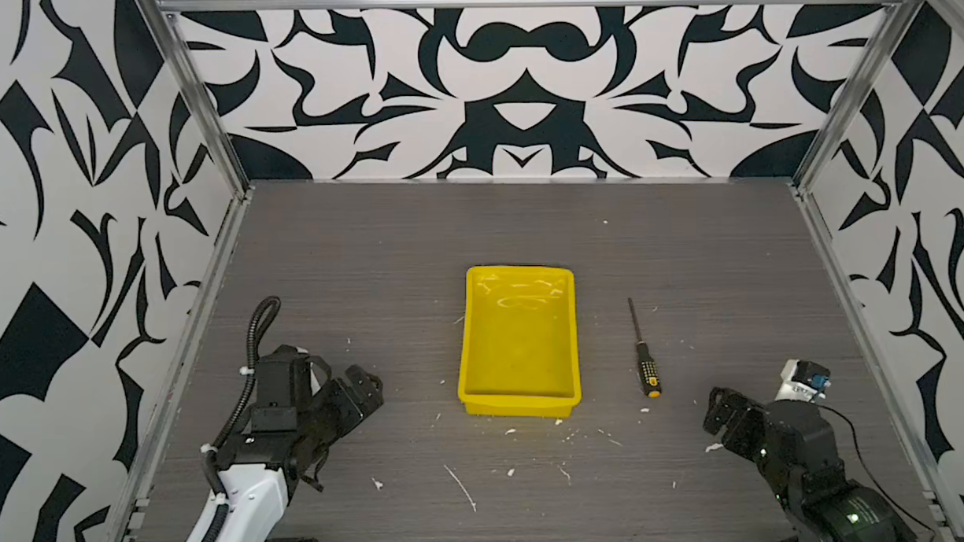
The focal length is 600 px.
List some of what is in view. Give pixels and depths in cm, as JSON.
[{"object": "black yellow screwdriver", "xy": [650, 374], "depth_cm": 93.4}, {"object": "yellow plastic bin", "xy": [518, 320], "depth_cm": 102.1}]
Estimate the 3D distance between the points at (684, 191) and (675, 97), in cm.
22.2
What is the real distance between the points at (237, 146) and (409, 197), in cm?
36.1
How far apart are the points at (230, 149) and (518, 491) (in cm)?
86.3
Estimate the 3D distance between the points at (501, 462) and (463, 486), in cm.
6.4
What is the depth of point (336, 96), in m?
1.13
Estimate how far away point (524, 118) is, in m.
1.17
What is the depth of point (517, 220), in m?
1.16
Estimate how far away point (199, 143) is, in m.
1.15
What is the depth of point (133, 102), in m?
0.94
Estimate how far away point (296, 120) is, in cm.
116.6
